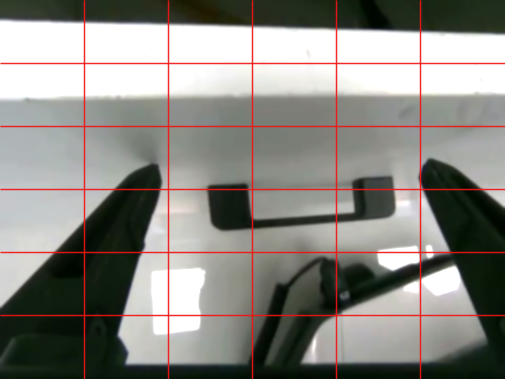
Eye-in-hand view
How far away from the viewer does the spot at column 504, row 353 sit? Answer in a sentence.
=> Looking through the camera, the spot at column 504, row 353 is about 3.3in away.
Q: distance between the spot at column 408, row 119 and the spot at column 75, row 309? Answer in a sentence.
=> The vector from the spot at column 408, row 119 to the spot at column 75, row 309 has a length of 4.0in.
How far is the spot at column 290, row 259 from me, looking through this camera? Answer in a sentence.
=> The camera is separated from the spot at column 290, row 259 by 10.0in.
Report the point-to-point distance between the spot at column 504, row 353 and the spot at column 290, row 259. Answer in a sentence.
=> Measured in 3D, the distance from the spot at column 504, row 353 to the spot at column 290, row 259 is 6.9in.
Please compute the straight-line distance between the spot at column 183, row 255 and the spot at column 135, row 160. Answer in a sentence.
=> The distance separating the spot at column 183, row 255 and the spot at column 135, row 160 is roughly 4.9in.
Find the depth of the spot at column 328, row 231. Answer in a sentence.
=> Along the camera's viewing axis, the spot at column 328, row 231 is 10.1in out.
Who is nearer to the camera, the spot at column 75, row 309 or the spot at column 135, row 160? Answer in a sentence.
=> Looking at the spot at column 75, row 309 and the spot at column 135, row 160, what sits nearer the lens is the spot at column 75, row 309.
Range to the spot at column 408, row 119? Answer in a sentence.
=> Measured from the camera, the spot at column 408, row 119 is 4.0in away.
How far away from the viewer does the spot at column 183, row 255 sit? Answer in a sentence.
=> The distance from the camera to the spot at column 183, row 255 is 9.3in.
